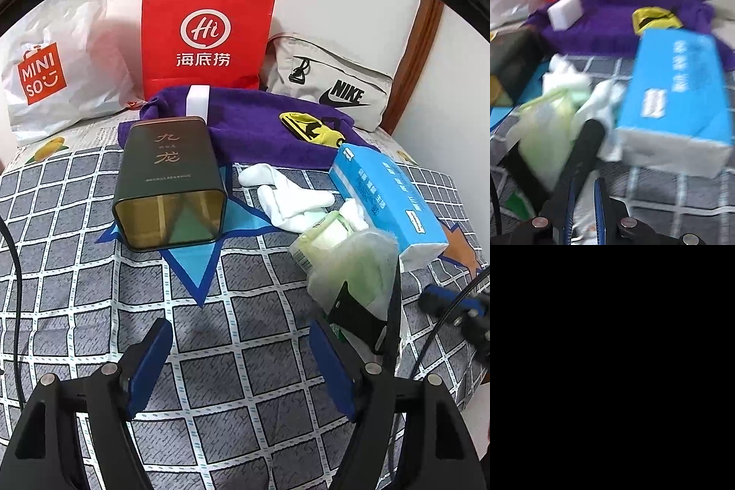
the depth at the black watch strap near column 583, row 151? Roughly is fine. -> 141 mm
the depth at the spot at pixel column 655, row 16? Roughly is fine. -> 318 mm
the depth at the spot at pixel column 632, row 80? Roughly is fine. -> 169 mm
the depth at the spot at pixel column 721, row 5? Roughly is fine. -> 333 mm
